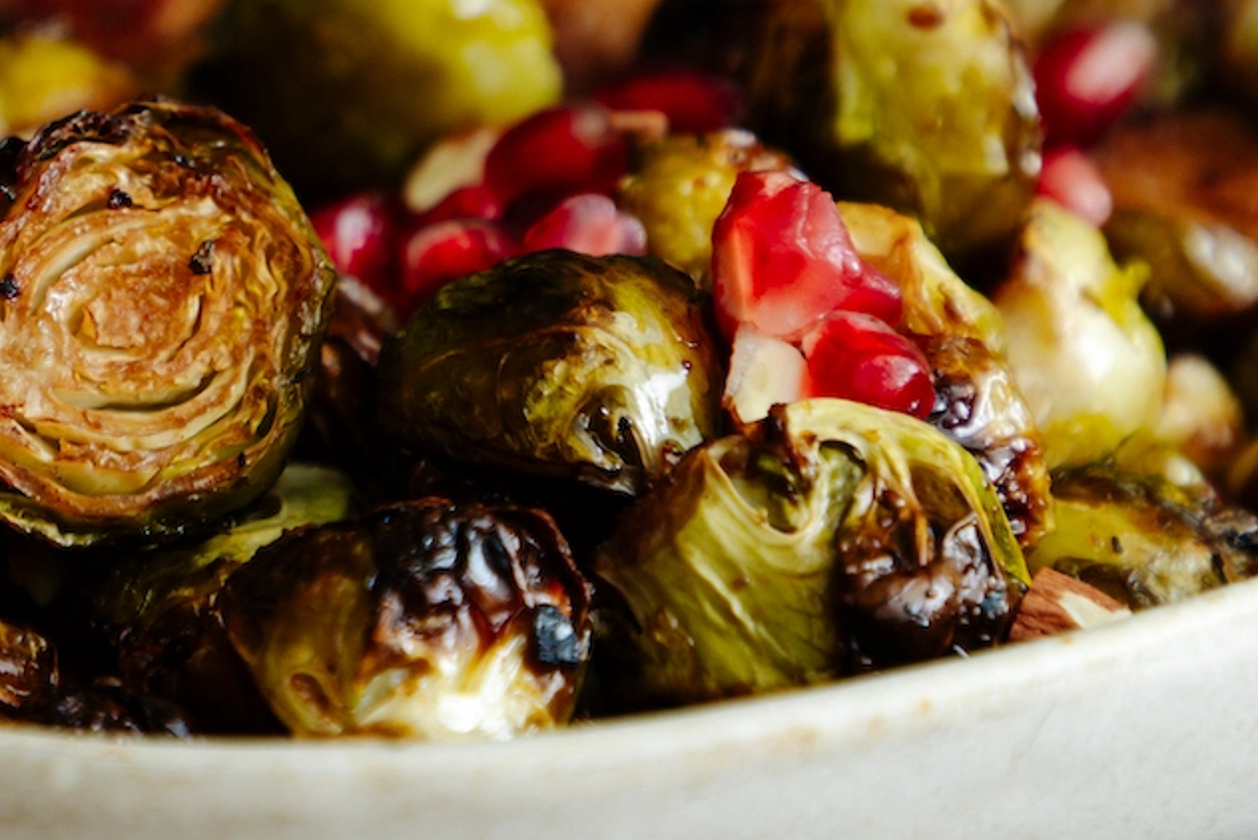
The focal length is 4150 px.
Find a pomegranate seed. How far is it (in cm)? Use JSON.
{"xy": [780, 256], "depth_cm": 29.2}
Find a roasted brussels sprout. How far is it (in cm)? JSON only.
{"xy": [114, 324], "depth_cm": 29.3}
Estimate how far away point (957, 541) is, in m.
0.28
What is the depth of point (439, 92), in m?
0.33
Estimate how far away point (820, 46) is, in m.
0.32
